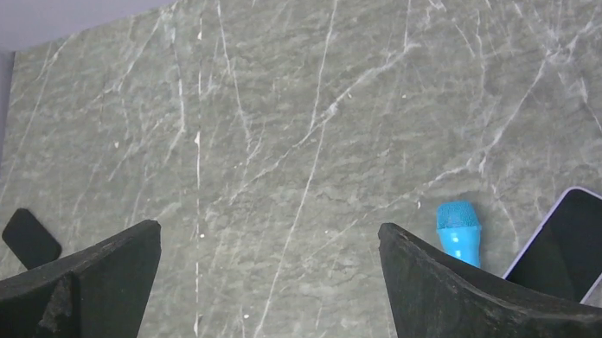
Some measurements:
The fingertips would come level with the phone case at column 573, row 188 after a forward move of 0.190 m.
To reach the phone case at column 573, row 188, the hand has to go right.
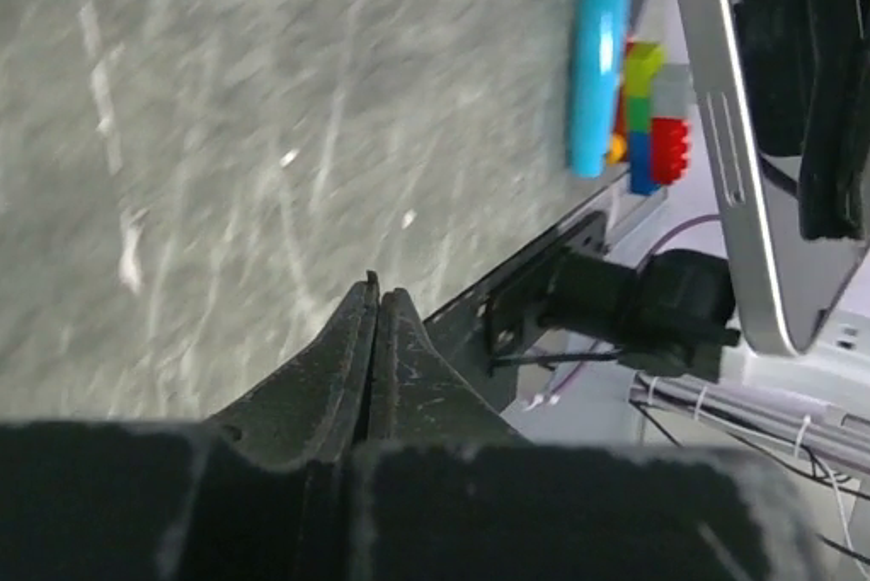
To reach the phone at column 794, row 275, the hand has to go right.
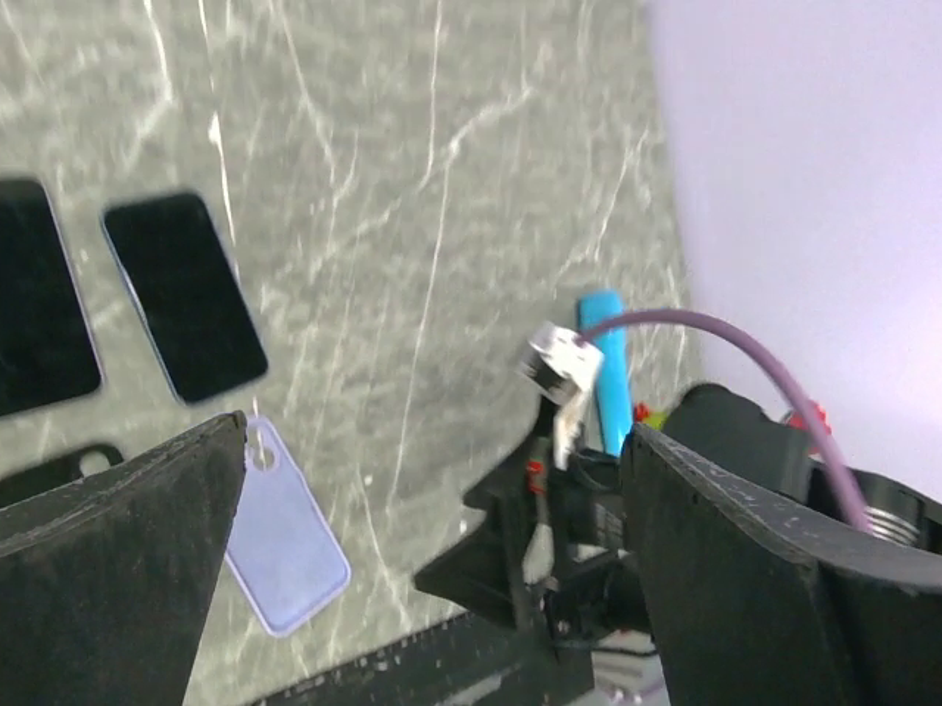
To reach the phone at column 159, row 228, the hand has to go left.
